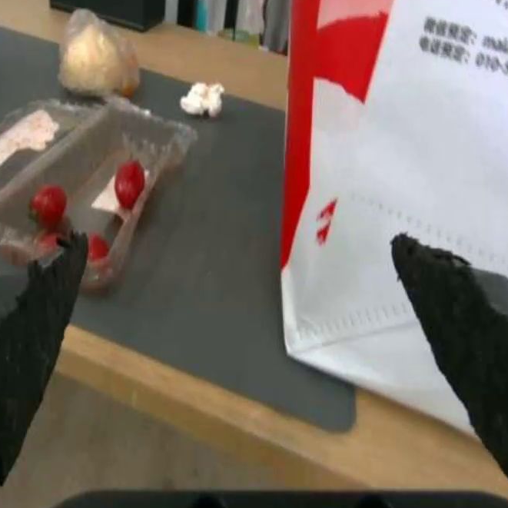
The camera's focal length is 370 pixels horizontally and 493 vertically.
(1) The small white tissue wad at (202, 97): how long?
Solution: close to 5.4 centimetres
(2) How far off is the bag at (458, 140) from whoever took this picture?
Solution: It's roughly 17.2 centimetres from the lens.
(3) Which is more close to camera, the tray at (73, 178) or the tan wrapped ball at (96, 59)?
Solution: The tray is nearer.
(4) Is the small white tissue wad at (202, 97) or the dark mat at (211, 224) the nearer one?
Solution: The dark mat, by the look of it.
